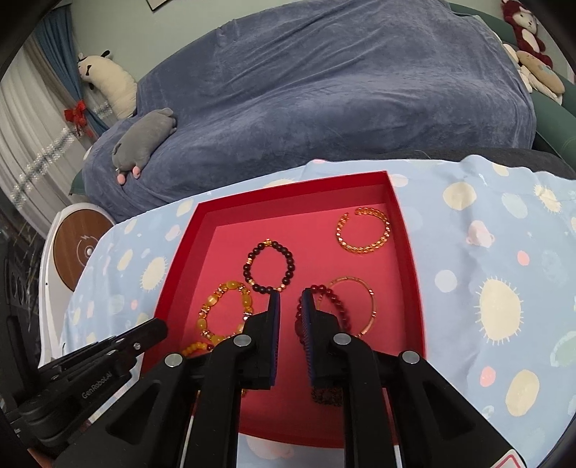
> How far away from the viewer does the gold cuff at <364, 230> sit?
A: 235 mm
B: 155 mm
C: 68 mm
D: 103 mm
A
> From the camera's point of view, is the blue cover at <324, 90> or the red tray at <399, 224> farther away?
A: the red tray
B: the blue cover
B
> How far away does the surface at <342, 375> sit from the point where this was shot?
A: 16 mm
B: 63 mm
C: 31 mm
B
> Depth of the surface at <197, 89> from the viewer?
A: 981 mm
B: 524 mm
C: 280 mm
A
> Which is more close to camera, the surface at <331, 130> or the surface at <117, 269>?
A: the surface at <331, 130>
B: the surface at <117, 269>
B
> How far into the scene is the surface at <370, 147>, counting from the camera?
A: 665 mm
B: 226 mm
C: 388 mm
A
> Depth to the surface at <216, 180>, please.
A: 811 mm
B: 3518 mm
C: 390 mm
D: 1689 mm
A
